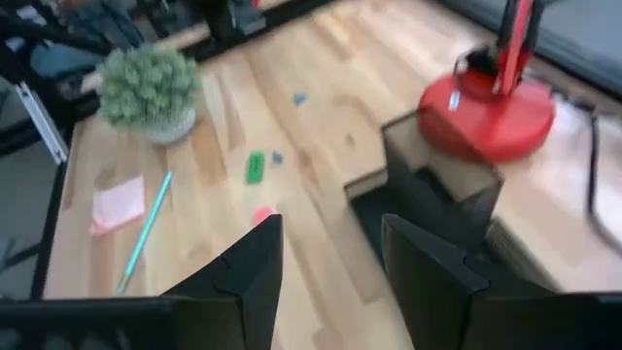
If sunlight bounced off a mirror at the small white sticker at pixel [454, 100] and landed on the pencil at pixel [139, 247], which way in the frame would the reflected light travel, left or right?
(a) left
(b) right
(a)
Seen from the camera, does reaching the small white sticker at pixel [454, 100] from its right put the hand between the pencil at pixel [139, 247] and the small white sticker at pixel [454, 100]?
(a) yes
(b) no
(b)
